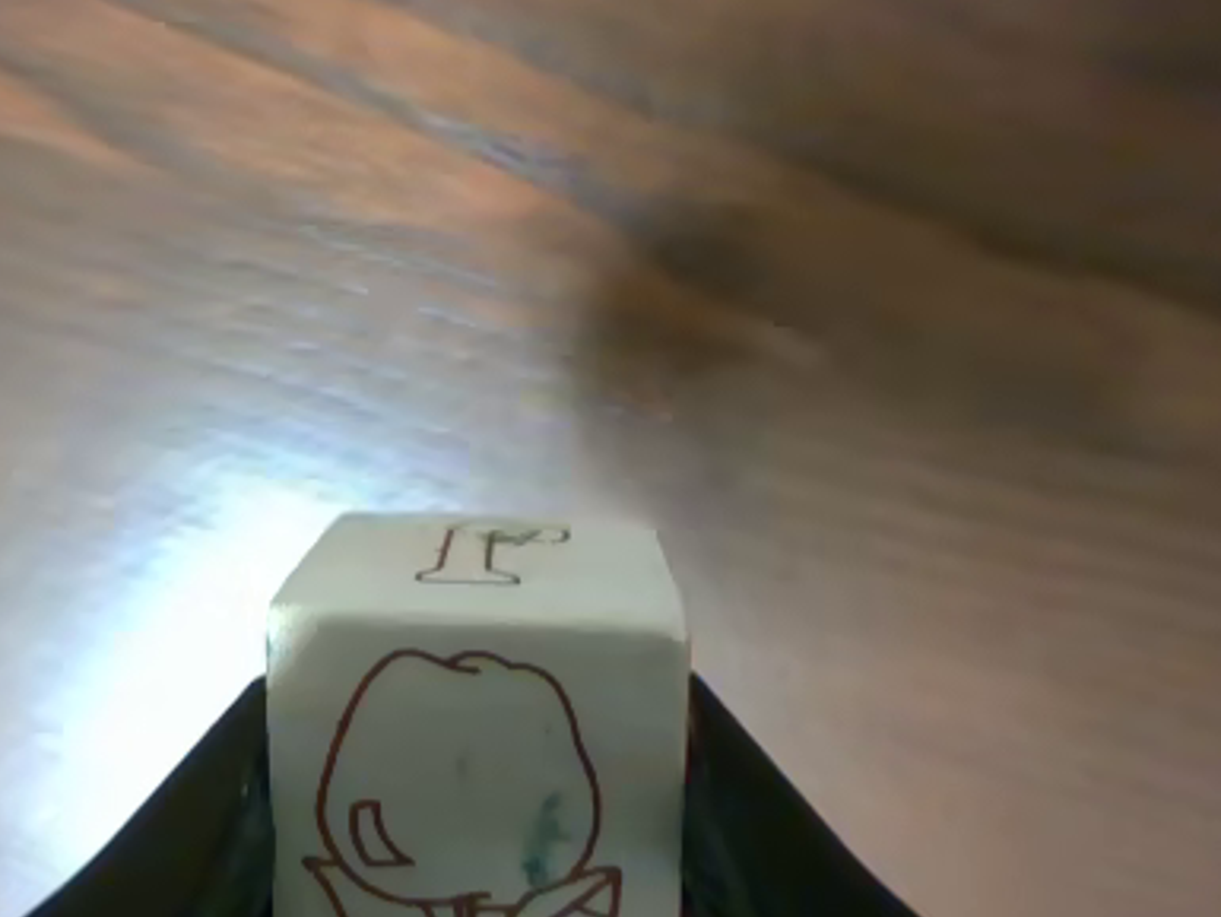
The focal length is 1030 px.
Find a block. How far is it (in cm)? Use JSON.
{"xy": [480, 633], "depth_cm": 7.4}
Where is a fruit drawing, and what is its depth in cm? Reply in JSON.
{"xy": [458, 807], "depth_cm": 7.5}
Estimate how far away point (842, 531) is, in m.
0.143
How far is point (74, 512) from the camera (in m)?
0.162
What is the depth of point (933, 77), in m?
0.135
